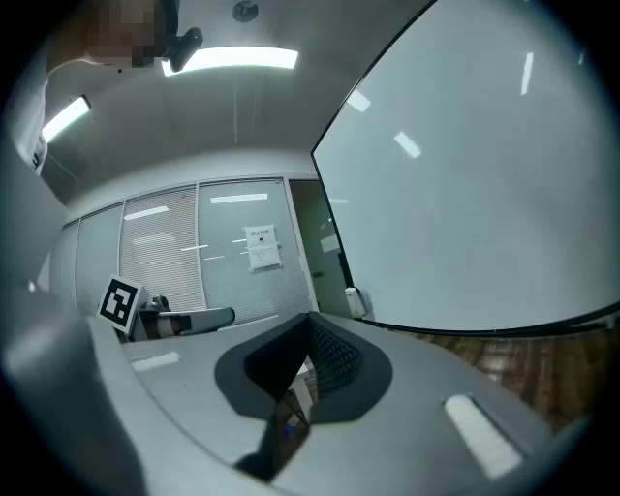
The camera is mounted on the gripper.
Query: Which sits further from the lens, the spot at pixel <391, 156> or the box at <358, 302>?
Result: The box at <358, 302>.
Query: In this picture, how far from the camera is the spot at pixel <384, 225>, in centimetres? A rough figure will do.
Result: About 44 cm.
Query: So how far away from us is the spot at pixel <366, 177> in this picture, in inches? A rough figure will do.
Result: About 18 in.
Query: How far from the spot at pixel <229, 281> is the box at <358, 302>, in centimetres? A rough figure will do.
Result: About 127 cm.
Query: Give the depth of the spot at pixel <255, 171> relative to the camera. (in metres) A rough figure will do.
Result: About 1.67 m.
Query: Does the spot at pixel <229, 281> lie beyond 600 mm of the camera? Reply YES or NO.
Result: YES.
